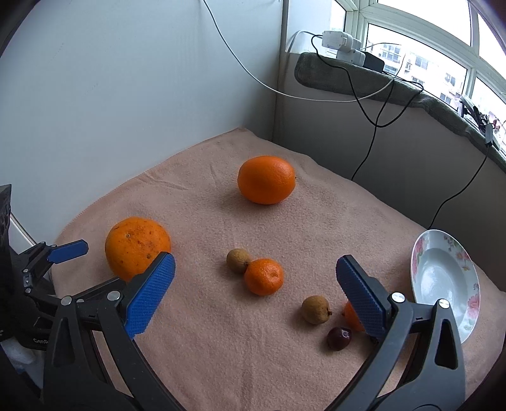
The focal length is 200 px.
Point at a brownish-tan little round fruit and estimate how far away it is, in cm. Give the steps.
Position in the image: (238, 260)
Edges: (231, 271), (244, 249)
Span in the image = √((244 - 231)² + (271 - 249)²) = 26 px
Real span ≈ 2.6 cm
Depth = focal length · real span / span in the image = 200 · 2.6 / 26 = 20.0 cm
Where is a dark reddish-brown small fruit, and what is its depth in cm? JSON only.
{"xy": [339, 338], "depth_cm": 12.7}
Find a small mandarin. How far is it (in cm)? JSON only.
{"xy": [264, 277], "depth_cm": 16.3}
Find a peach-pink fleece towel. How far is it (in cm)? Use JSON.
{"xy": [221, 348], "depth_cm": 13.2}
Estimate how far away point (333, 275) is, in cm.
18.9
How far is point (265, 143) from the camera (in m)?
0.380
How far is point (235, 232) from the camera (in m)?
0.227
